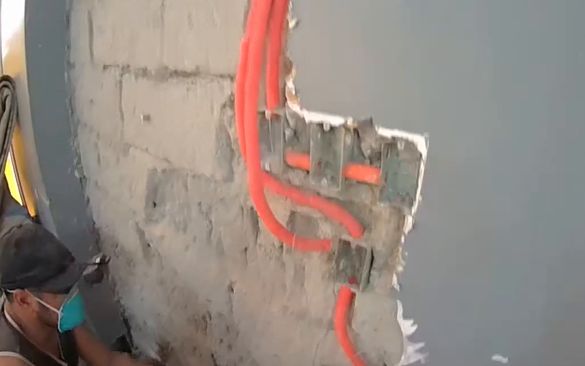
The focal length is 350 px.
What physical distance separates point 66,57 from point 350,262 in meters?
1.111

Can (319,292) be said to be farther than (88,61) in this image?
No

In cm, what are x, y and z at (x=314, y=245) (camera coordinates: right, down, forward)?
(3.8, 11.0, 61.6)

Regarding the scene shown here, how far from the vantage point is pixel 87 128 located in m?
1.036

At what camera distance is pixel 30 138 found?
39.28 inches

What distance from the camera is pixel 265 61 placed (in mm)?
495

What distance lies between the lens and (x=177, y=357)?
1.244 metres

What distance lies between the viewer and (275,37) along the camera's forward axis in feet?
1.588

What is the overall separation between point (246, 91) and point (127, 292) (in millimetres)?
1193

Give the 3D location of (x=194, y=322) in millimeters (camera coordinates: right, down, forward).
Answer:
(-328, 460, 1063)

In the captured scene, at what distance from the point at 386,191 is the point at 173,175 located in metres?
0.532

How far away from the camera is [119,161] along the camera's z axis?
90.9 centimetres

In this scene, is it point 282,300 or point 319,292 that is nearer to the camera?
point 319,292

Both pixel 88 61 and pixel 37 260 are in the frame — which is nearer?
pixel 37 260

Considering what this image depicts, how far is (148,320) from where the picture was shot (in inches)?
51.25

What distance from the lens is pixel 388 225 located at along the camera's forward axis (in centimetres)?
48.6

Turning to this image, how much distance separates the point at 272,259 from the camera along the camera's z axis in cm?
70.7

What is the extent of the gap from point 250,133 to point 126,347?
1490 millimetres

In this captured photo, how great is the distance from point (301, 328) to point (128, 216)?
25.39 inches

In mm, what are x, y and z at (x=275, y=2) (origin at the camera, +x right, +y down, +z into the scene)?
(-27, -260, 460)

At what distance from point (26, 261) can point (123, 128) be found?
438 millimetres
